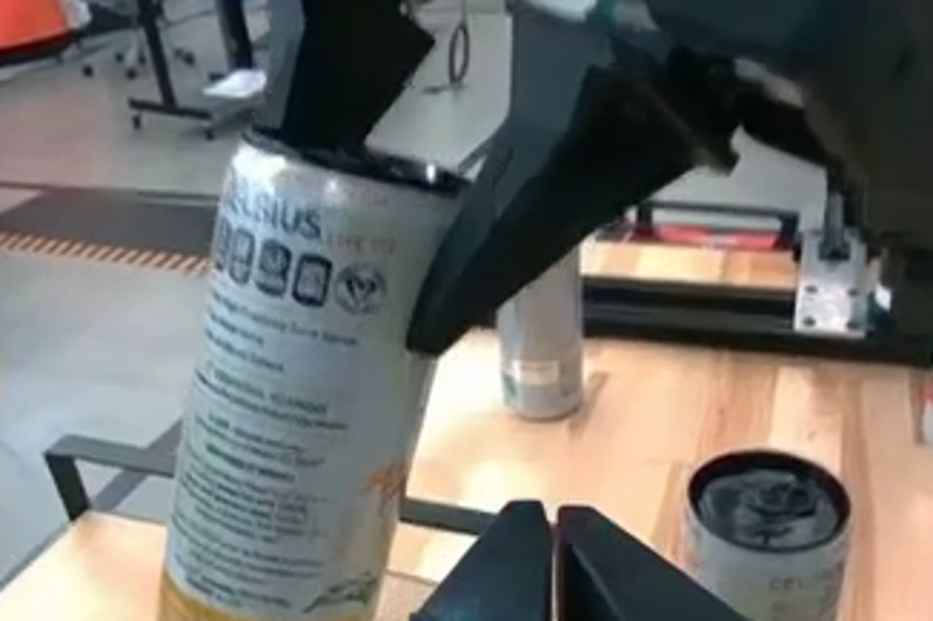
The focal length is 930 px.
**Question:** Determine whether the tall white-and-yellow canned beverage is within 0.2 m of the end-effector fingertips. (Y/N)
**Answer:** Y

